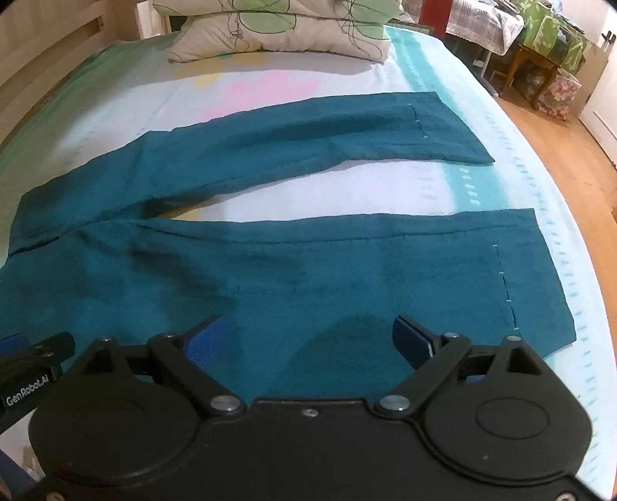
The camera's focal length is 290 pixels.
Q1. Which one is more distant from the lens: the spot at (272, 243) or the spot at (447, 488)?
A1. The spot at (272, 243) is the farther one.

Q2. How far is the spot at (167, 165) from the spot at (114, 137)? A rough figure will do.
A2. My estimate is 20 cm.

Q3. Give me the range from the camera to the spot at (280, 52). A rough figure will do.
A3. 57 cm from the camera.

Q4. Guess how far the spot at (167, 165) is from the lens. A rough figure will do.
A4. Maybe 36 cm.

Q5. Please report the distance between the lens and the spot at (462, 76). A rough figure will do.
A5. Close to 59 cm.

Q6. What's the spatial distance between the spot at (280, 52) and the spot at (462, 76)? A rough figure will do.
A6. 49 cm

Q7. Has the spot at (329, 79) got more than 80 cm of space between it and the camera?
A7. no

